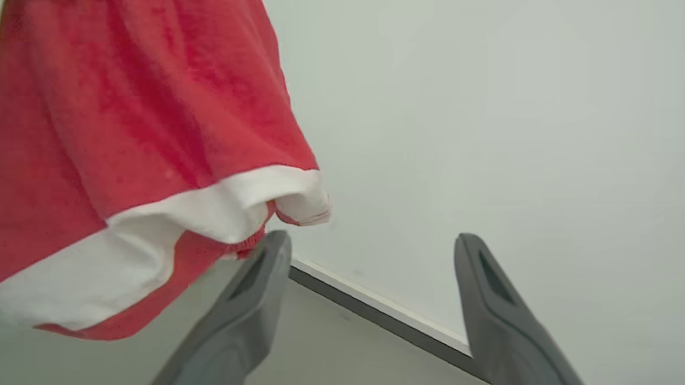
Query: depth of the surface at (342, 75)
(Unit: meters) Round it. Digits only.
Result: 0.76
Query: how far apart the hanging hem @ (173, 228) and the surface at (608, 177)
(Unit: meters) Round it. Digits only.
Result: 0.56
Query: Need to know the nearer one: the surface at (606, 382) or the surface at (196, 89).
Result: surface at (196, 89)
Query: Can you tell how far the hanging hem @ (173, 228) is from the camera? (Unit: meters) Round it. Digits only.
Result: 0.19
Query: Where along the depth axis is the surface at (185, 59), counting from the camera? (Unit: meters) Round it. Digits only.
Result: 0.19
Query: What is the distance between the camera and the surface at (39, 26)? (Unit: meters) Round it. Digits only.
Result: 0.17
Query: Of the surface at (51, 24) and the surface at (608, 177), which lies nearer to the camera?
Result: surface at (51, 24)
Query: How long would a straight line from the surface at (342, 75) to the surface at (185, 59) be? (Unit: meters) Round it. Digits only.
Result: 0.59
